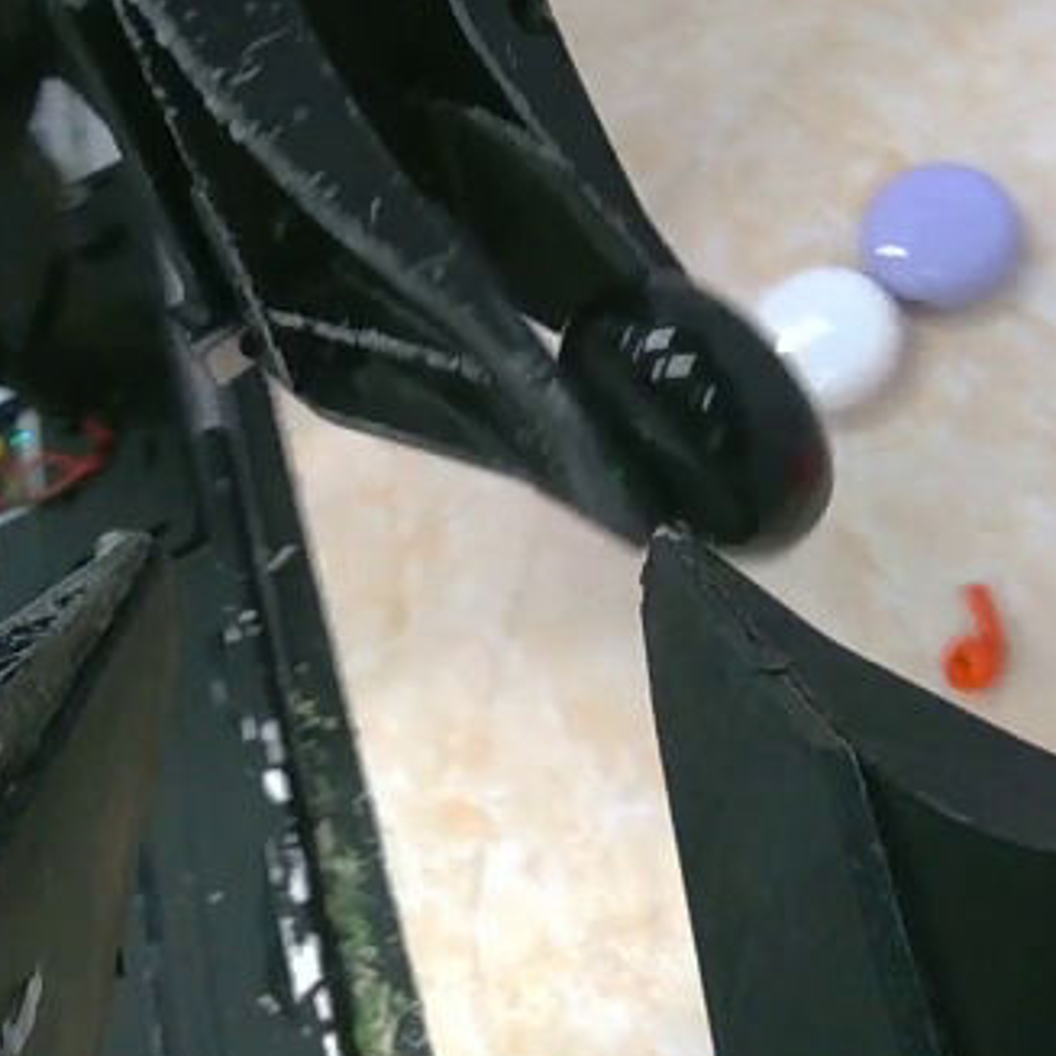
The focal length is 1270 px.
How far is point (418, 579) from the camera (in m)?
0.45
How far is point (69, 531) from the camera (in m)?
0.51
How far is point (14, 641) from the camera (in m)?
0.11
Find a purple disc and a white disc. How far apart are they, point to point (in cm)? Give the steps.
Purple disc: pixel (941, 234), depth ≈ 40.1 cm
White disc: pixel (831, 321), depth ≈ 40.4 cm
Difference across the image ≈ 4.4 cm
Depth difference = 40.4 - 40.1 = 0.3 cm
Distance = √(difference across the image² + depth difference²) = √(4.4² + 0.3²) = 4.4 cm
